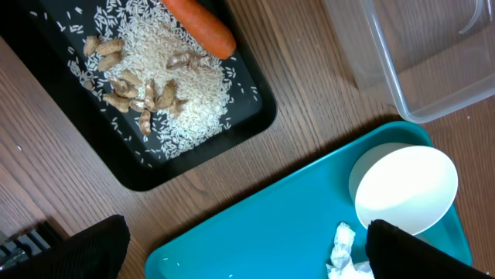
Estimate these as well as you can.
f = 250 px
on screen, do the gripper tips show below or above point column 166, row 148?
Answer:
below
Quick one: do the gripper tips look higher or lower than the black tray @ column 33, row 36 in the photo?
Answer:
lower
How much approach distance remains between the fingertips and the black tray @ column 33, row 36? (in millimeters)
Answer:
192 mm
